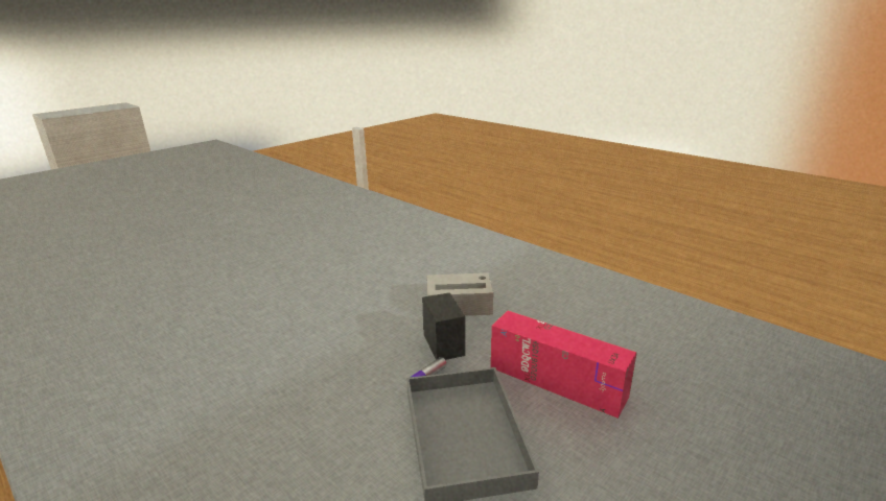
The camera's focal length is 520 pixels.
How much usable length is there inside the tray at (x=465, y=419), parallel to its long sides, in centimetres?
14.9 cm.
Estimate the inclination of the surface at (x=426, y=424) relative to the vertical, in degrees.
90 deg.
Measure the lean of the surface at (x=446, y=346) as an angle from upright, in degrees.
0 deg.
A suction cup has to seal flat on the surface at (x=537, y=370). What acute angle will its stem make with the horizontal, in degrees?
0 deg.
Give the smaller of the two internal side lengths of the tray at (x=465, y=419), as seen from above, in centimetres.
9.9 cm.
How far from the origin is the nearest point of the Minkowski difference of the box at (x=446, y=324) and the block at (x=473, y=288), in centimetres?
3.5 cm.
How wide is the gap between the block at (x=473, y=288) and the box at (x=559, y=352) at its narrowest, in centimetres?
9.0 cm.
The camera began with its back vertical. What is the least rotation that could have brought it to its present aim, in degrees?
25 deg.
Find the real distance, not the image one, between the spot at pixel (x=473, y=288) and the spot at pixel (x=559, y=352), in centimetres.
21.8 cm.
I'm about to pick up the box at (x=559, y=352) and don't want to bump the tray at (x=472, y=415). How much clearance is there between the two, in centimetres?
1.9 cm.
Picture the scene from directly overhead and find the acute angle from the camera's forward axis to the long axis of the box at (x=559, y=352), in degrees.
55 deg.
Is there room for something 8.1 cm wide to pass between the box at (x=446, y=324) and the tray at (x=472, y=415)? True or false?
False.
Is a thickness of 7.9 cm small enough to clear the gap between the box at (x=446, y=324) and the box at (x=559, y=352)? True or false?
False.
